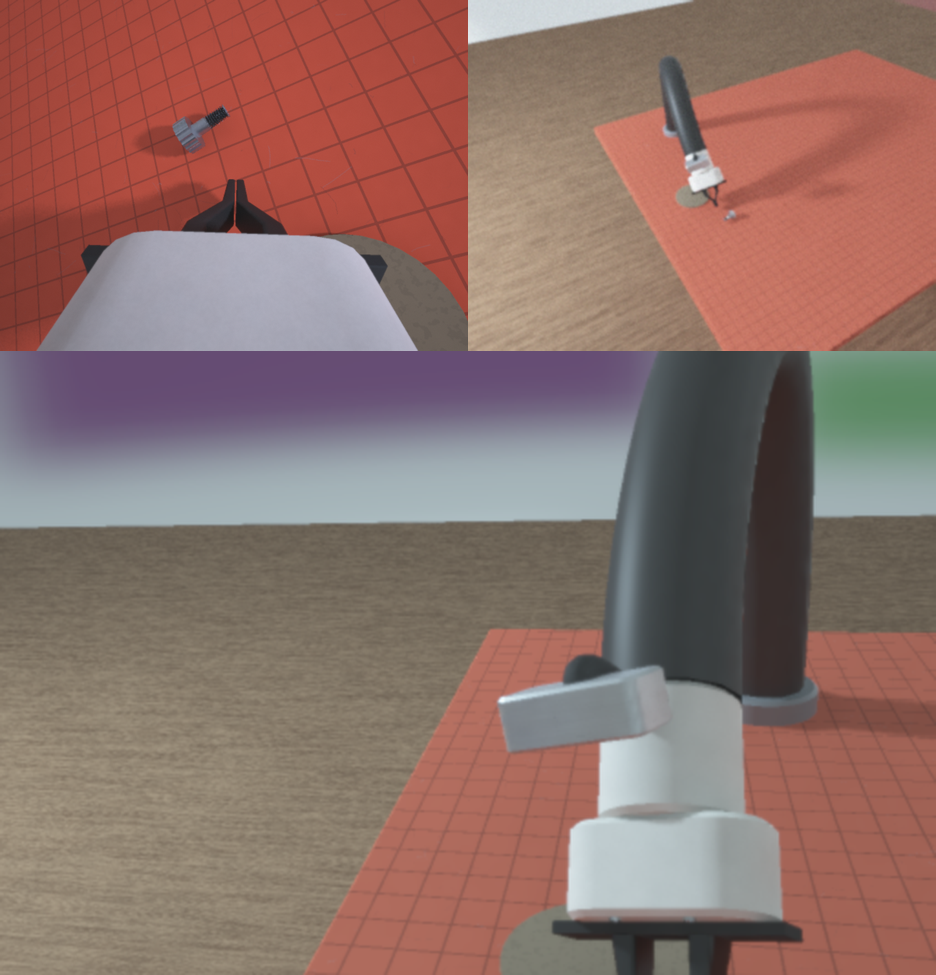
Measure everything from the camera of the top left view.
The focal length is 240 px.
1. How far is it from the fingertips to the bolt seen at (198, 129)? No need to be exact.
About 0.05 metres.
